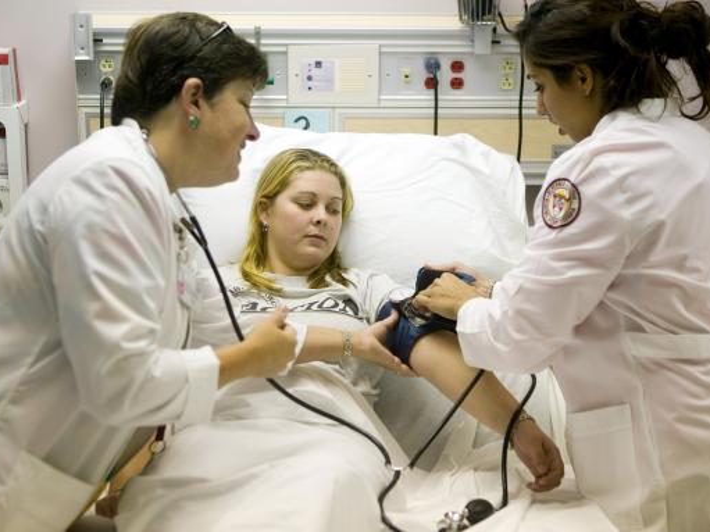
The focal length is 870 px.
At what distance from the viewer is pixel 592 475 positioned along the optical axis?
1.52 meters

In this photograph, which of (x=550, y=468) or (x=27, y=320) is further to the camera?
(x=550, y=468)

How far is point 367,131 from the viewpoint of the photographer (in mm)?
2762

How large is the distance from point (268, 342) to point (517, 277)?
452 millimetres

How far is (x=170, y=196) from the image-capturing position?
4.41ft

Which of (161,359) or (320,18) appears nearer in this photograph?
(161,359)

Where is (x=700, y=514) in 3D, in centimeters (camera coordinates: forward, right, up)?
(144, 57, -41)

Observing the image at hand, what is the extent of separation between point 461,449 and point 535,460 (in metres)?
0.22

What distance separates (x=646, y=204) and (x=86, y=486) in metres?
0.96

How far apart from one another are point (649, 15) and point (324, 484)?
93cm

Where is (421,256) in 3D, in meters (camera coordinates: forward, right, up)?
(2.27, 0.17, 0.03)

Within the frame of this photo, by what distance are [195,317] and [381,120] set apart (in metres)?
1.26

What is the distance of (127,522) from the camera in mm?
1394

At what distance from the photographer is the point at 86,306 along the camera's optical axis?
1.14 m

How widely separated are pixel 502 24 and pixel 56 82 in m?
1.38

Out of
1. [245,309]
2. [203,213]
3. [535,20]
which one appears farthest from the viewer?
[203,213]

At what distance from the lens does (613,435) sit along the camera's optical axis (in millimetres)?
1478

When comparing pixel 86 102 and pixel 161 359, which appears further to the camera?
pixel 86 102

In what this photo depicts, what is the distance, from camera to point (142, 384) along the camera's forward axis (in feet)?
3.82

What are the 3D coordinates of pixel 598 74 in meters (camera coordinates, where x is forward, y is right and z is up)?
(1.50, 0.42, 0.33)

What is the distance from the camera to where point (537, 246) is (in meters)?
1.48

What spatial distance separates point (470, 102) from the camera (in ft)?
8.96

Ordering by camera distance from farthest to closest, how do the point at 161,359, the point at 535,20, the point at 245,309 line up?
the point at 245,309
the point at 535,20
the point at 161,359
